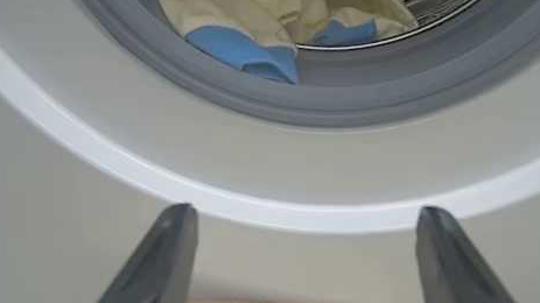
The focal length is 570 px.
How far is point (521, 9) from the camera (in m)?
0.314
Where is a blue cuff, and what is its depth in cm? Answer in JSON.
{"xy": [219, 41], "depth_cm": 36.0}
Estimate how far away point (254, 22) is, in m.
0.409
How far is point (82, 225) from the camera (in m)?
0.407
